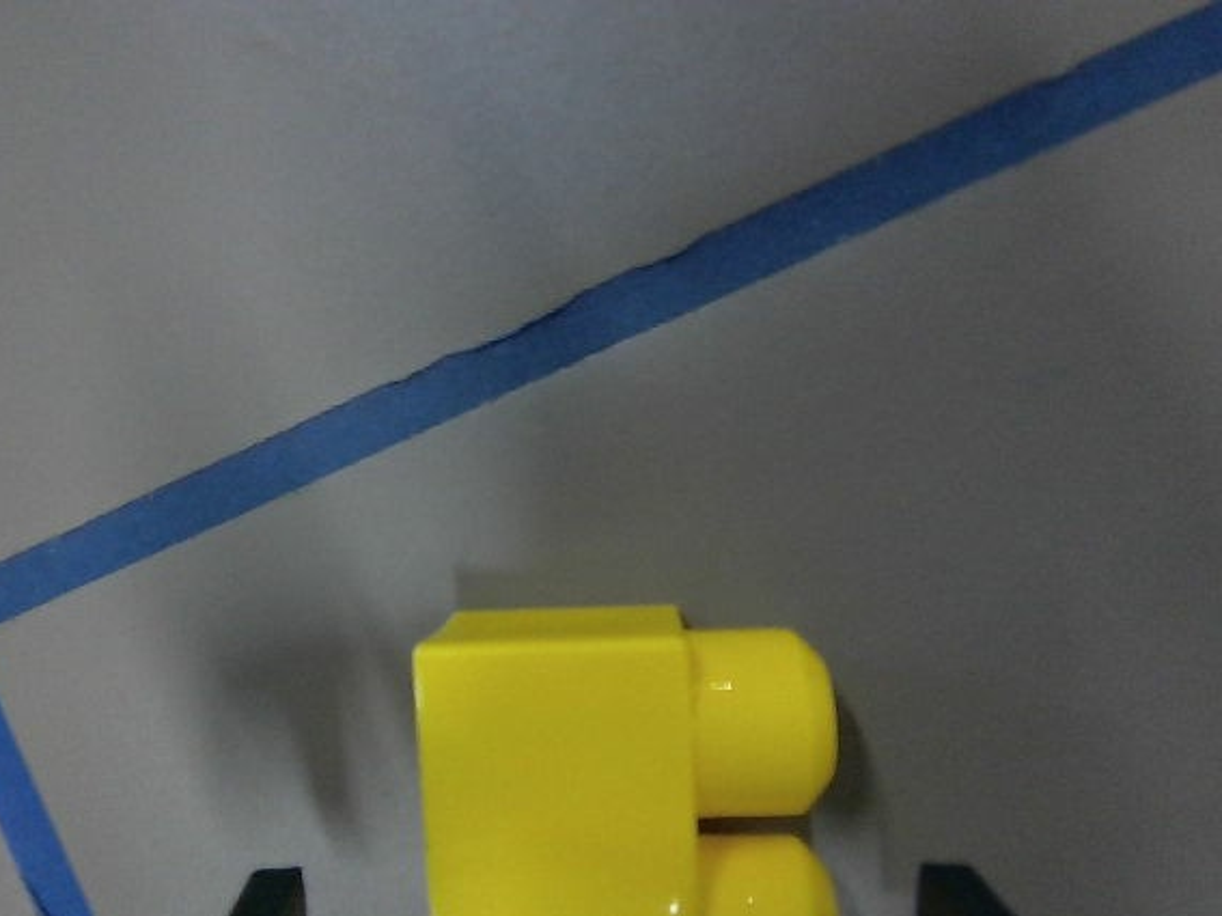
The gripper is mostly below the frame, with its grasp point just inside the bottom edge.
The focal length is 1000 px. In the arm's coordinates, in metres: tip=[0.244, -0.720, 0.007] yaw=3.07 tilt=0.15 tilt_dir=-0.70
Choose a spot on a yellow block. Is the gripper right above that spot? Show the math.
Yellow block: pixel (582, 733)
Going straight down, the gripper lands at: (615, 879)
Error right in the image ~ -0.003 m
Error up in the image ~ 0.029 m
Image right, in the arm's axes = (cos(yaw), sin(yaw)) = (cos(3.07), sin(3.07)) = (-0.997, 0.072)
Image up, in the arm's axes = (-sin(yaw), cos(yaw)) = (-0.072, -0.997)
Move = error right * image right + error up * image up = -0.003 * (-0.997, 0.072) + 0.029 * (-0.072, -0.997) = (0.001, -0.029) m
New position = tip + move = (0.244, -0.720) + (0.001, -0.029) = (0.245, -0.749) m
Distance to move = sqrt(0.001**2 + (-0.029)**2) = 0.029 m
Lined up (within 0.02 m)? 0.029 >= 0.02, so no
